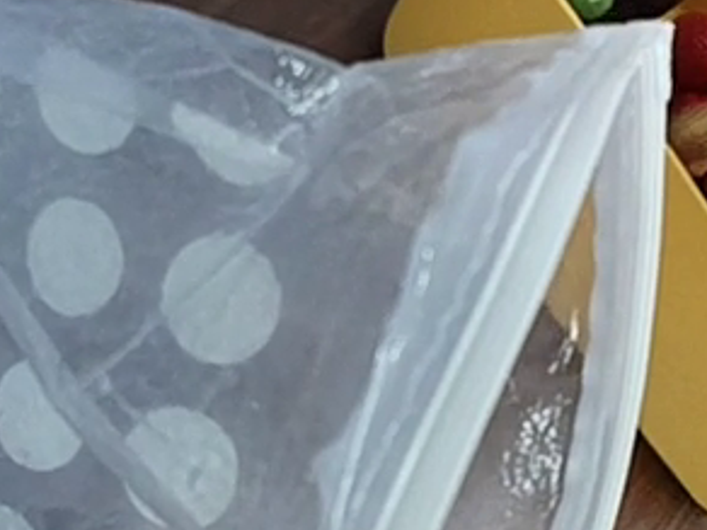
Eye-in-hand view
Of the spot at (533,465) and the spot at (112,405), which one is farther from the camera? The spot at (533,465)
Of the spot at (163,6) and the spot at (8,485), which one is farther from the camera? The spot at (163,6)
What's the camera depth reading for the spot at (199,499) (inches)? 8.9 inches
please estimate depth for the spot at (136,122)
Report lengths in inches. 10.0 inches
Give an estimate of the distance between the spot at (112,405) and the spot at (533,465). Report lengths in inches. 6.0 inches
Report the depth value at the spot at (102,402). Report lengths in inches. 9.5 inches
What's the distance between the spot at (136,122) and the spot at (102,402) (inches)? 3.5 inches
